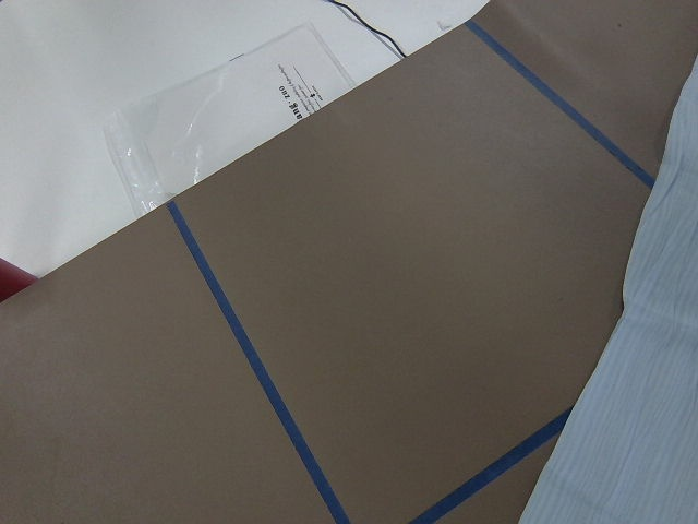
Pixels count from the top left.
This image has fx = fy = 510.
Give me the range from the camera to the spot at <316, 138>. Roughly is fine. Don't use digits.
Fifty-six centimetres.
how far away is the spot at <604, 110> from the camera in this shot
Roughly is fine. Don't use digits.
Fifty-two centimetres.
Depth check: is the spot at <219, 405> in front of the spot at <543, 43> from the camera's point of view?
Yes.
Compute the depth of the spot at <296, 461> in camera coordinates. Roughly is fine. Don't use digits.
Forty-three centimetres.
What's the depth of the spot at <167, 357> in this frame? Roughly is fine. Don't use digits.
Forty-eight centimetres.
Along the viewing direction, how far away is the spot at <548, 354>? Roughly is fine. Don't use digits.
Forty-three centimetres.
